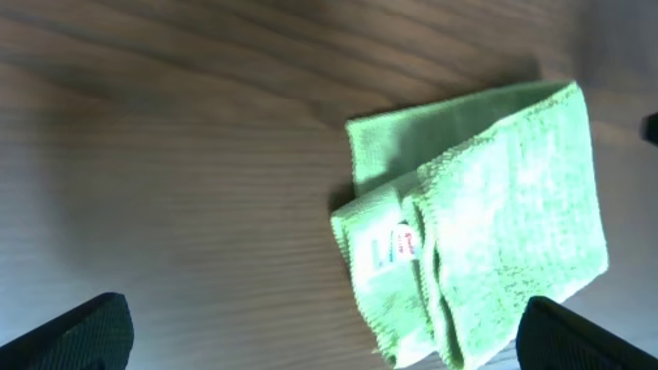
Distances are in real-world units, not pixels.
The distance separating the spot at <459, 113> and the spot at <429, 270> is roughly 92 millimeters.
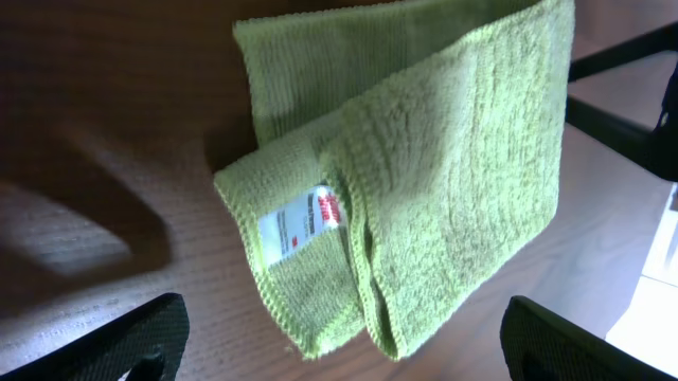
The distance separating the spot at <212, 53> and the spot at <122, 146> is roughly 36 millimeters.
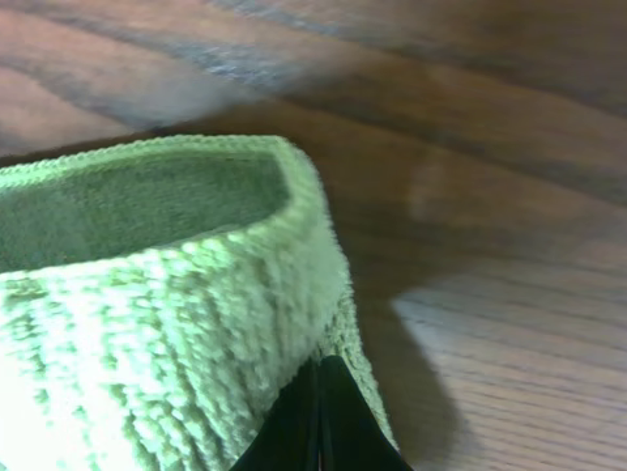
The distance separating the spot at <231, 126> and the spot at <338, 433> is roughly 64 millimeters.
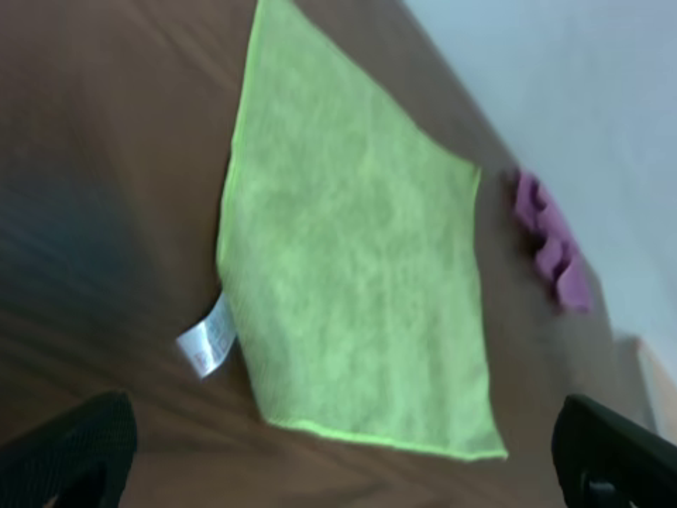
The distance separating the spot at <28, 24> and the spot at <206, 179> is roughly 95 millimeters.
